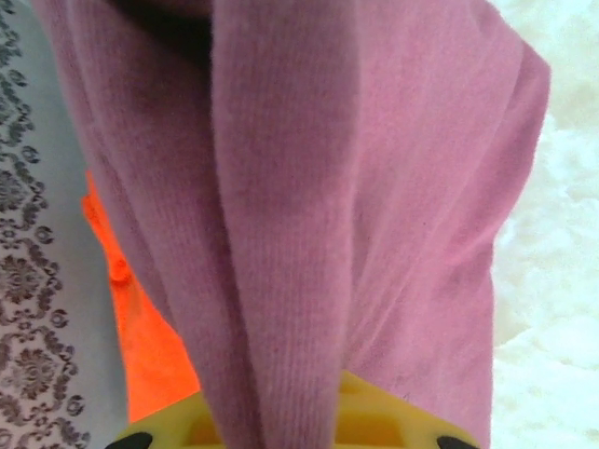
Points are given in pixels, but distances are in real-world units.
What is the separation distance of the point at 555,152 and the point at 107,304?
32.8 cm

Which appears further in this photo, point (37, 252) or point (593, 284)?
point (37, 252)

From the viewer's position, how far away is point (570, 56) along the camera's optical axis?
9.97 inches

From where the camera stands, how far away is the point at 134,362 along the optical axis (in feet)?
0.85

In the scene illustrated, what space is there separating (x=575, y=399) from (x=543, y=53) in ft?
0.67

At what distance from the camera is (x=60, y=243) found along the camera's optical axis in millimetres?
308

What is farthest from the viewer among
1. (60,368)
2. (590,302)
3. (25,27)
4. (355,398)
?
(25,27)

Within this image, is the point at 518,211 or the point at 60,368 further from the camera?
the point at 60,368

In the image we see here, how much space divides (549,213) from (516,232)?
2.2 cm

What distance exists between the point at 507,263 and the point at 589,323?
2.15 inches

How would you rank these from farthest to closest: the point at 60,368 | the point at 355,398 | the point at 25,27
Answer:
the point at 25,27, the point at 60,368, the point at 355,398

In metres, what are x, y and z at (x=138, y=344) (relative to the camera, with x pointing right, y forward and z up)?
(-0.099, 0.257, -0.074)

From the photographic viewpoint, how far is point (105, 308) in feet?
1.06

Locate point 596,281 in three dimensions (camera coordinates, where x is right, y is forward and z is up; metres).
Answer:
(0.171, 0.244, -0.033)

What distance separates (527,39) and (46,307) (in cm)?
35.2

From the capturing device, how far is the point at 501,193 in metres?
0.16

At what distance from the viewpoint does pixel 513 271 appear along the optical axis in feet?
0.84

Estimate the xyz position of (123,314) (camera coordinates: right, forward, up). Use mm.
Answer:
(-113, 269, -58)

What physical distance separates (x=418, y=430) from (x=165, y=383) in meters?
0.22

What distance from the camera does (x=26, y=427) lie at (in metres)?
0.24

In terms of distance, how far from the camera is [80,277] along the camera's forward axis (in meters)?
0.32

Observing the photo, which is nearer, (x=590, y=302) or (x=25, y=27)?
(x=590, y=302)

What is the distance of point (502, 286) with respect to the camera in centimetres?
25.6
